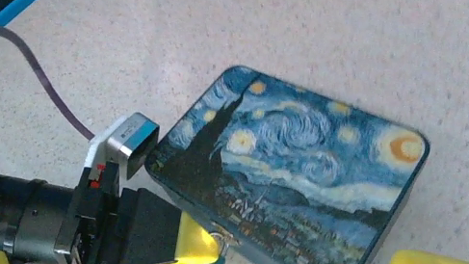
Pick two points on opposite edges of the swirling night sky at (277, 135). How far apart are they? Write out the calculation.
True size ≈ 16.9 cm
Edge pixels: (194, 104), (404, 184)
Apparent size = √((404 − 194)² + (184 − 104)²) = 225 px
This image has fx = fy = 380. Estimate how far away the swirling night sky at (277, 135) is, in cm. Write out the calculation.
Depth = focal length × true size ÷ apparent size = 380 × 16.9 ÷ 225 = 28.5 cm
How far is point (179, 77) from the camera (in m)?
0.465
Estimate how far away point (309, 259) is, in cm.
22.9
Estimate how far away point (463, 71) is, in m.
0.360
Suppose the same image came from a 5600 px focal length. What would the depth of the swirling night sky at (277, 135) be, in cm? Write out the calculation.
Depth = focal length × true size ÷ apparent size = 5600 × 16.9 ÷ 225 = 420.6 cm
